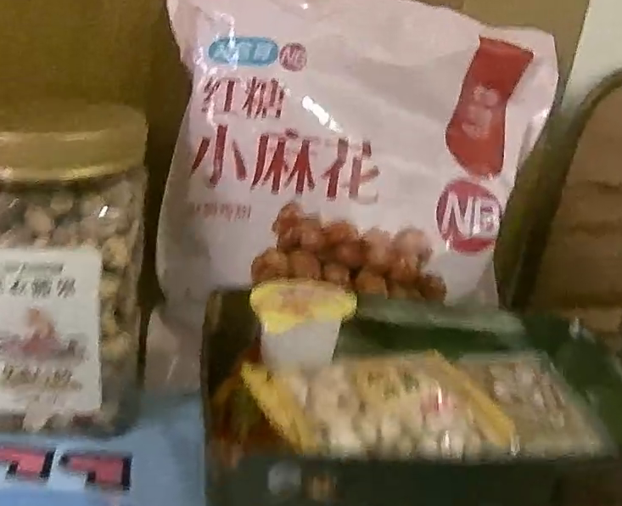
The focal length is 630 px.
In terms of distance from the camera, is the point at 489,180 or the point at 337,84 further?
the point at 489,180

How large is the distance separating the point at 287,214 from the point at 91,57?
0.503 feet

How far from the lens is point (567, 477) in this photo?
0.694 feet

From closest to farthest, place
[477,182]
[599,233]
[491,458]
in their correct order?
[491,458] < [477,182] < [599,233]

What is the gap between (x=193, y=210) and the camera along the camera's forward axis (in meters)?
0.330

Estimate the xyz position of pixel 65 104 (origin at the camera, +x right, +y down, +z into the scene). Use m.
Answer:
(-0.130, -0.082, 0.313)

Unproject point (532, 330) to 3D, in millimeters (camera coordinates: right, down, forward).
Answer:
(120, 41, 328)

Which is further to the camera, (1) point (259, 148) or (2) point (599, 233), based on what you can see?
(2) point (599, 233)

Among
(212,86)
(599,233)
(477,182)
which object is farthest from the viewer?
(599,233)

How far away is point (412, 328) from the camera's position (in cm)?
31.7

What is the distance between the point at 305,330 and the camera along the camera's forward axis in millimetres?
265

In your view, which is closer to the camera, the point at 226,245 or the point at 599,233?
the point at 226,245

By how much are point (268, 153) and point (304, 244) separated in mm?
51

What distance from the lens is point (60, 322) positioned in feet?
0.893

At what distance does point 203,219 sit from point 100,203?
6.7cm

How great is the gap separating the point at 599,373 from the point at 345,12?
0.787ft

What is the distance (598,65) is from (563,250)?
0.460ft

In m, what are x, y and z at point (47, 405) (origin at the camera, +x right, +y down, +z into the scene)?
(-0.132, 0.069, 0.286)

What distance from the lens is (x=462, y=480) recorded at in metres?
0.203

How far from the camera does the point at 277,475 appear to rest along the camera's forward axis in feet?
0.625

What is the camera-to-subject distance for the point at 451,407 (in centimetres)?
22.9

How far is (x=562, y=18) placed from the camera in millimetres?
381

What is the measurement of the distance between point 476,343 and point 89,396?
200mm
